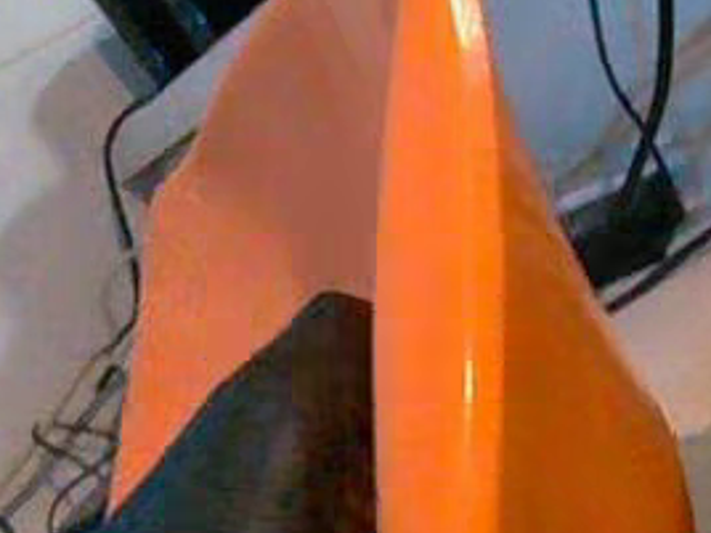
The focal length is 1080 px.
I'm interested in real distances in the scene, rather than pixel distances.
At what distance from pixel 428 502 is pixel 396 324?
1.2cm

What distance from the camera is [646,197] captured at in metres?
0.566

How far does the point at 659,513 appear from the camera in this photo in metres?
0.096

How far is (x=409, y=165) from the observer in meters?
0.073

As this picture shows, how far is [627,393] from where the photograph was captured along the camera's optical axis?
9.5 cm

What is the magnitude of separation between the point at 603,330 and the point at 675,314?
0.416m

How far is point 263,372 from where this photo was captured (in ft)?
0.278

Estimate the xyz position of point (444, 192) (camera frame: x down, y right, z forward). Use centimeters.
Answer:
(-0.5, 0.6, 7.0)

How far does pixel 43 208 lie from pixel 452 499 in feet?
2.855

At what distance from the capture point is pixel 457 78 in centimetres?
7.4

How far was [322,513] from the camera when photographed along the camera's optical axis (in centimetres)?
7.5

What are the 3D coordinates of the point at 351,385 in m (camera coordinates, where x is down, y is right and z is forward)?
(0.009, 0.000, 0.084)

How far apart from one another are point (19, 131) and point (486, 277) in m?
0.884

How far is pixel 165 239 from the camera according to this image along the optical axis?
9.18 inches

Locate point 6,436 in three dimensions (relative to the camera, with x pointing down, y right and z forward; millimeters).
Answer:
(126, -252, 839)

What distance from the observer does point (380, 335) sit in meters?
0.069
